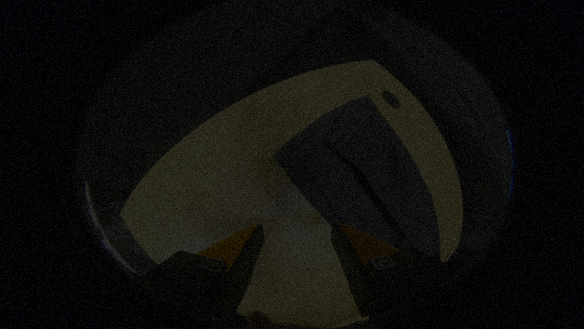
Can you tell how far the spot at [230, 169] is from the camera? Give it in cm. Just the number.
19.1
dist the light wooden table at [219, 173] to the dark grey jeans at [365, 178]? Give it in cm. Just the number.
21.6
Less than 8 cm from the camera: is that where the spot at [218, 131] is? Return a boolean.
False
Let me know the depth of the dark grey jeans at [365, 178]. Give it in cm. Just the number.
20.3
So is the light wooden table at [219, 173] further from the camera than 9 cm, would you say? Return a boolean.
True
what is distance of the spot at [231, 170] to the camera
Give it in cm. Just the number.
19.1
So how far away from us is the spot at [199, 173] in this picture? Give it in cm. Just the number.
18.4
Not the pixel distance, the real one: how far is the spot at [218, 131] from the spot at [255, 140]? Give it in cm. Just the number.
6.3
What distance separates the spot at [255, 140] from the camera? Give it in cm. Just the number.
20.3
